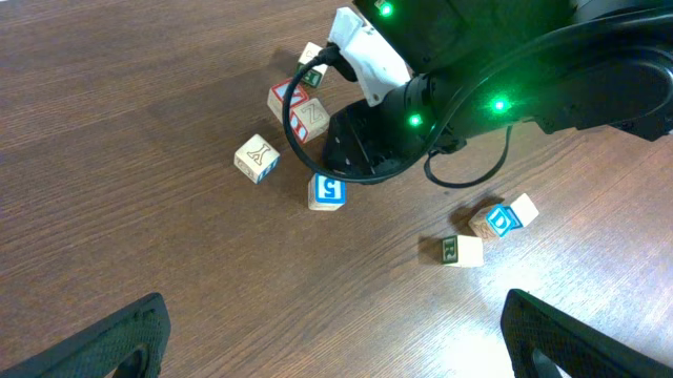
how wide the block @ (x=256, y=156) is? 0.037 m, roughly.
